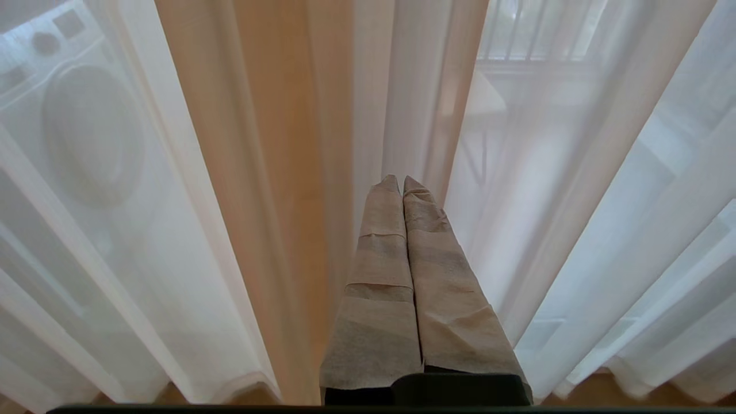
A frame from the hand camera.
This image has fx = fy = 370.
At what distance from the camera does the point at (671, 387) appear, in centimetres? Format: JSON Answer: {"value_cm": 114.0}
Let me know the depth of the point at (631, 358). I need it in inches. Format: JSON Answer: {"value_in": 42.9}
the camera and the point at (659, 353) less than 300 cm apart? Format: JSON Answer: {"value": true}
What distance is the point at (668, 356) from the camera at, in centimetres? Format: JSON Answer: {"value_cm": 102.1}
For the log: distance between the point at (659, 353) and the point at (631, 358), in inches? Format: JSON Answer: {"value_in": 3.1}
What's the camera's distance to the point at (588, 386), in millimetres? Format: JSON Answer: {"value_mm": 1111}
